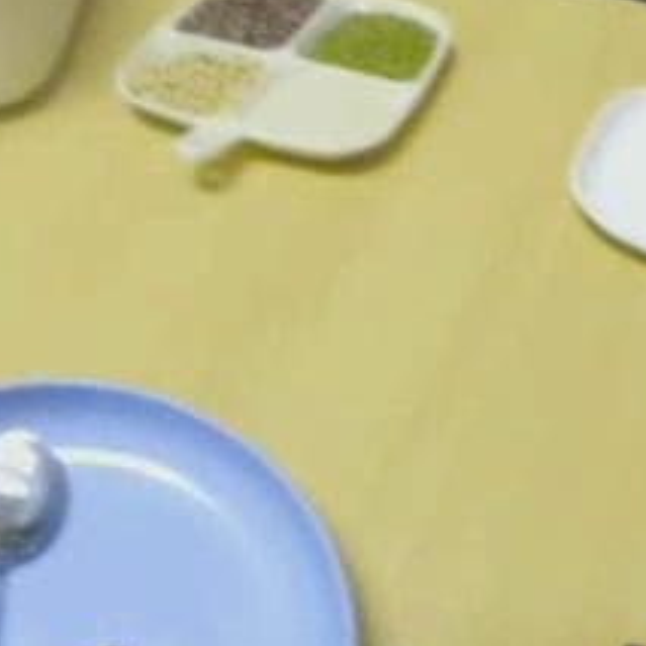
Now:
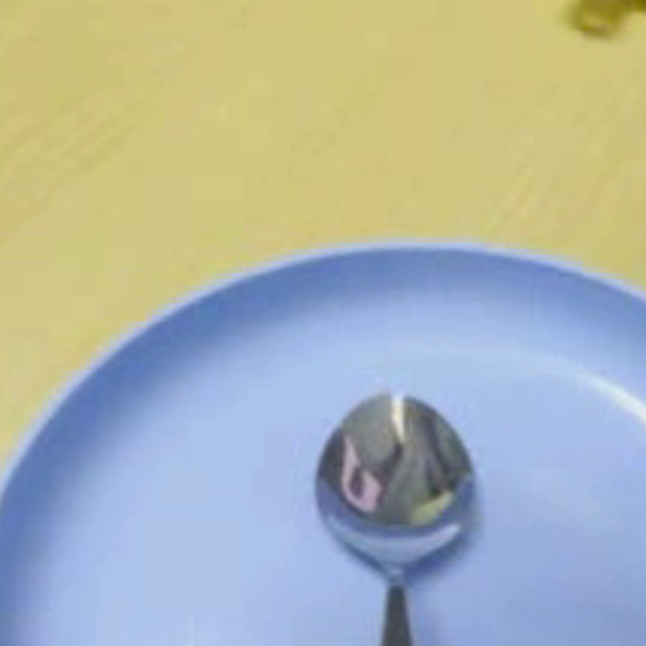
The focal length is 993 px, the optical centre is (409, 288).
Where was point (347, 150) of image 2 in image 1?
[11, 313]
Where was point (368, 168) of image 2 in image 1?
[24, 325]
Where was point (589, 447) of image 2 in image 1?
[153, 517]
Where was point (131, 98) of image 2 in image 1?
out of view
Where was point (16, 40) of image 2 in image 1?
out of view
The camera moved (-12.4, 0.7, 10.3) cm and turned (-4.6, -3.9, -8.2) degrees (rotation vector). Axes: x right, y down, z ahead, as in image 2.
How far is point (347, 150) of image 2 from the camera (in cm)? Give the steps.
Same point in image 1: (11, 313)
Lens distortion: too large to triangulate
Depth by eye ≈ 32.0 cm
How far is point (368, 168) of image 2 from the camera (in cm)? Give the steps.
Same point in image 1: (24, 325)
Lens distortion: too large to triangulate
Depth by eye ≈ 31.5 cm
